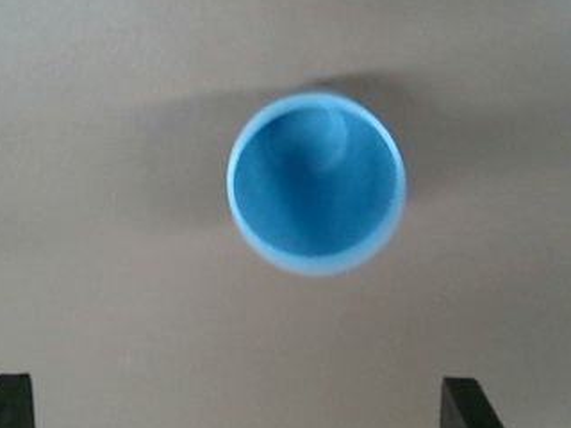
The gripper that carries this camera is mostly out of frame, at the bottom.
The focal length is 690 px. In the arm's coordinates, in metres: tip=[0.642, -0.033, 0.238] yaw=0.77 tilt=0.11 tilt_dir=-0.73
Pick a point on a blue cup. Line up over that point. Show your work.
Blue cup: at (316, 188)
Where the gripper would land: (254, 236)
Offset right in the image: about 0.033 m
Offset up in the image: about -0.004 m
Image right, in the arm's axes = (cos(yaw), sin(yaw)) = (cos(0.77), sin(0.77)) = (0.718, 0.696)
Image up, in the arm's axes = (-sin(yaw), cos(yaw)) = (-0.696, 0.718)
Move = offset right * image right + offset up * image up = 0.033 * (0.718, 0.696) + (-0.004) * (-0.696, 0.718) = (0.026, 0.020) m
New position = tip + move = (0.642, -0.033) + (0.026, 0.020) = (0.668, -0.013) m
Distance to move = sqrt(0.026^2 + 0.020^2) = 0.033 m
Lined up to begin with (within 0.02 m)? 0.033 >= 0.02, so no
